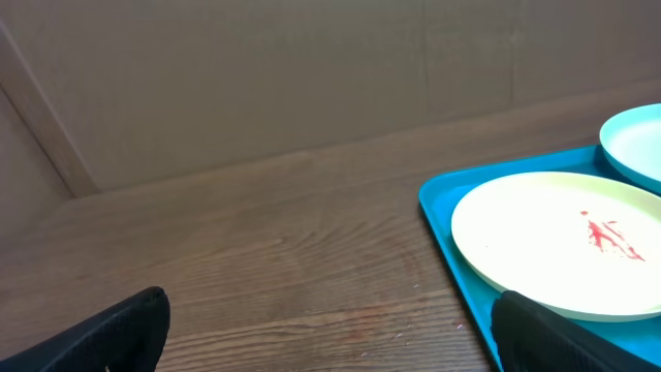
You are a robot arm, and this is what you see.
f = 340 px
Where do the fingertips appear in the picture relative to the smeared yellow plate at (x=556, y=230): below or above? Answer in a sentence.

In the picture, the fingertips are below the smeared yellow plate at (x=556, y=230).

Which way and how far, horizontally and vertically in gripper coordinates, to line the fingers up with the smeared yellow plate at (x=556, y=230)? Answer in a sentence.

Shift 21.1 centimetres right and 10.3 centimetres down.

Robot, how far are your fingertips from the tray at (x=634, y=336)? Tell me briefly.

Close to 25.2 centimetres.

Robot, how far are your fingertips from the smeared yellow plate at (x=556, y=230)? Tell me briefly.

Close to 30.4 centimetres.

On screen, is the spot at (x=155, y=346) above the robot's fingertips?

No.

